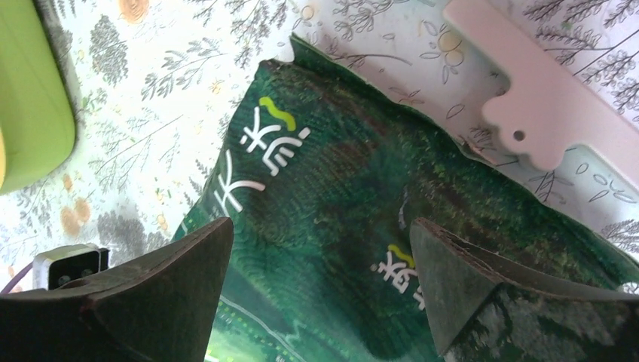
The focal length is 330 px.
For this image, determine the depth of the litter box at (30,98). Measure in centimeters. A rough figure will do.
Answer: 31 cm
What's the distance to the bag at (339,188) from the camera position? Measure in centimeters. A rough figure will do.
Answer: 17 cm
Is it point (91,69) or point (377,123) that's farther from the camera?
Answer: point (91,69)
